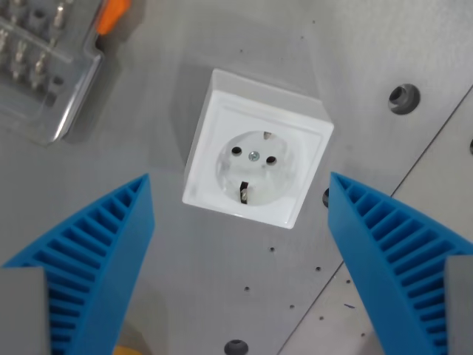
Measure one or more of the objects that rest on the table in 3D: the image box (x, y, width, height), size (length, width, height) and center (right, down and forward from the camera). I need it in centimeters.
1. white power socket: [183, 70, 150, 159], [6.2, 6.1, 5.1], [0.8, -1.7, 24.0] cm

